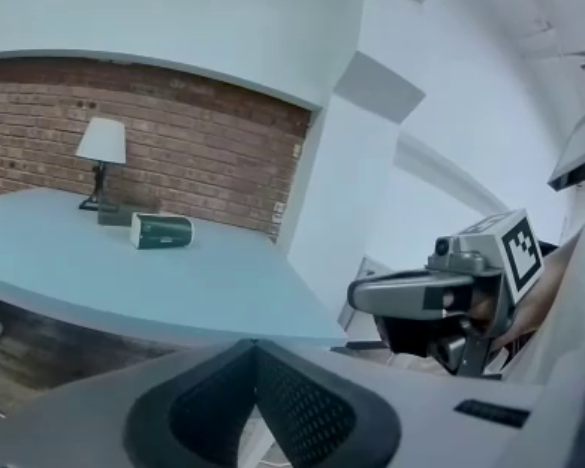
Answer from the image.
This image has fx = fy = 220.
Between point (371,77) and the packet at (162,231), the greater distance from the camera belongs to point (371,77).
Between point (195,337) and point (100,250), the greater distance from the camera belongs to point (100,250).
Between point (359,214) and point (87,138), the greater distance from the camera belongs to point (359,214).
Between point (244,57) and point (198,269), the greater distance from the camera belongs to point (244,57).
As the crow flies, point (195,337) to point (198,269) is 22.7 cm.
